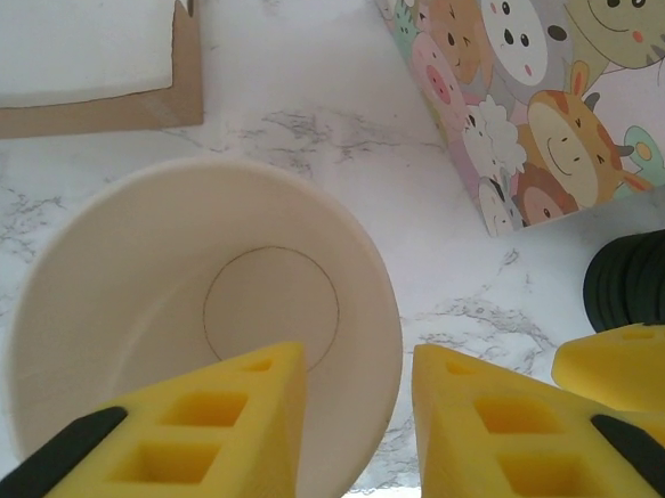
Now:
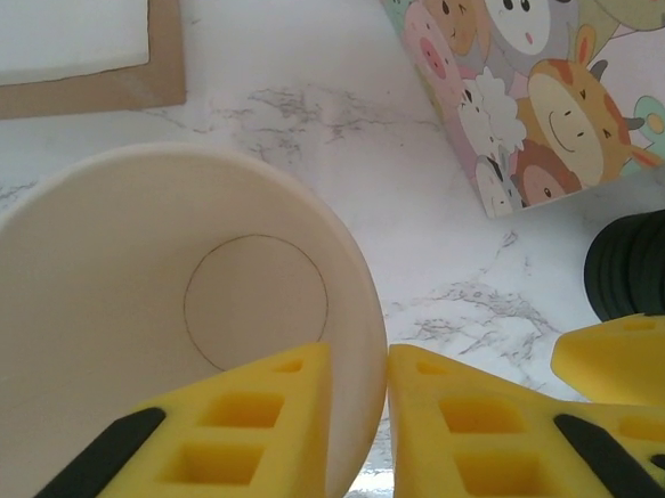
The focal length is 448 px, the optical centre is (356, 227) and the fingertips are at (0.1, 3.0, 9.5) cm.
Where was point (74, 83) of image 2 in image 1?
[100, 105]
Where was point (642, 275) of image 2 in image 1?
[638, 291]
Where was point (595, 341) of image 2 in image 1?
[595, 350]
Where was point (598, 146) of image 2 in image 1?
[592, 170]
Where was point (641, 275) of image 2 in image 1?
[637, 291]
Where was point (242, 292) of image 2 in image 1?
[260, 302]
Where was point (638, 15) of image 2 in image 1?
[625, 54]
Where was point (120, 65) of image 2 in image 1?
[145, 88]
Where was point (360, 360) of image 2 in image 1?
[373, 362]
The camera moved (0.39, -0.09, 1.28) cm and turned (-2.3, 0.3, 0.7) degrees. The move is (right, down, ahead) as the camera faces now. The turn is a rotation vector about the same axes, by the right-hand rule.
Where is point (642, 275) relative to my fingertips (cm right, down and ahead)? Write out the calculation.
In image 1: (638, 291)
Lens distortion: small
Without the rotation = (638, 291) rotated by (2.3, -0.3, -0.7) degrees = (634, 269)
Disparity in x = 634 − 642 = -8 px, too small to triangulate
Depth by eye ≈ 25.1 cm
Right of the camera ≈ 16.2 cm
Down from the camera ≈ 2.7 cm
Offset = (right, down, depth) − fingertips = (16.2, 2.7, 25.1) − (0.1, 3.0, 9.5) = (16.1, -0.3, 15.6) cm
Between the fingers? no
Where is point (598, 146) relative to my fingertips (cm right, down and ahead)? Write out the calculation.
In image 1: (592, 170)
Lens distortion: small
Without the rotation = (592, 170) rotated by (2.3, -0.3, -0.7) degrees = (590, 149)
Disparity in x = 590 − 598 = -8 px, too small to triangulate
Depth by eye ≈ 17.1 cm
Right of the camera = (x − centre x) × depth / focal length = (598 − 356) × 17.1 / 448 = 9.2 cm
Down from the camera = (y − centre y) × depth / focal length = (146 − 227) × 17.1 / 448 = -3.1 cm
Offset = (right, down, depth) − fingertips = (9.2, -3.1, 17.1) − (0.1, 3.0, 9.5) = (9.1, -6.1, 7.6) cm
Between the fingers? no
